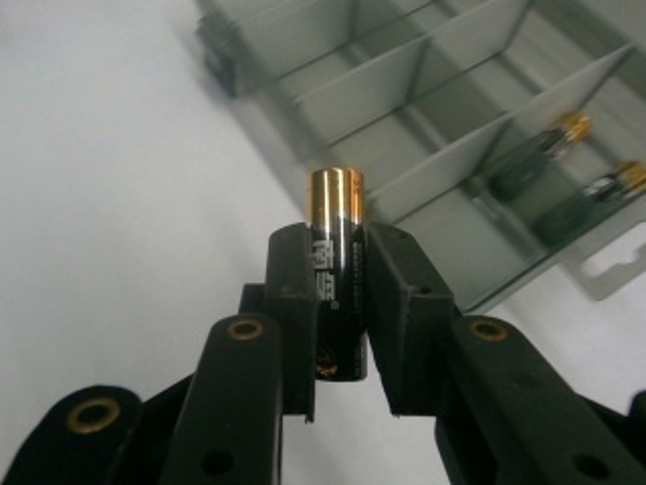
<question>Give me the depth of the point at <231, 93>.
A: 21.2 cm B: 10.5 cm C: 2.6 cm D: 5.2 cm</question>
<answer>A</answer>
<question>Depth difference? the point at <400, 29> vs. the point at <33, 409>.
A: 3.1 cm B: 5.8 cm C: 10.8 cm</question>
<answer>A</answer>
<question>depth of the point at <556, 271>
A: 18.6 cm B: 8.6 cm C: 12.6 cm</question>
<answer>A</answer>
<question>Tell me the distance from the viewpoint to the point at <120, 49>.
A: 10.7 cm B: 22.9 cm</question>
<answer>B</answer>
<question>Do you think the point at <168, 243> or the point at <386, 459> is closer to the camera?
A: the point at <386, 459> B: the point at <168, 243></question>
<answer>A</answer>
